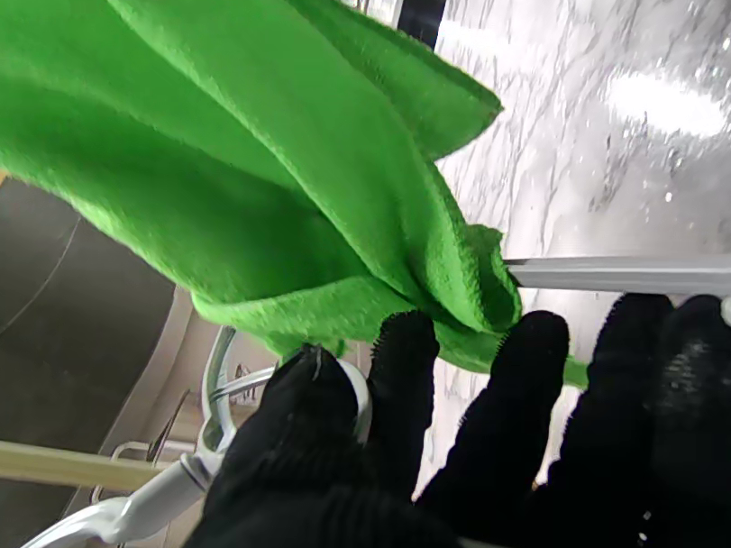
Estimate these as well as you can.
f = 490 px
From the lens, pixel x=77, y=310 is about 73.0 centimetres away.
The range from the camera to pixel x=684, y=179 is 20.0 centimetres.
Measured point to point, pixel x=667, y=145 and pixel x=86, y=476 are 34.3 centimetres apart.
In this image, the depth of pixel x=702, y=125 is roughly 19.6 centimetres.
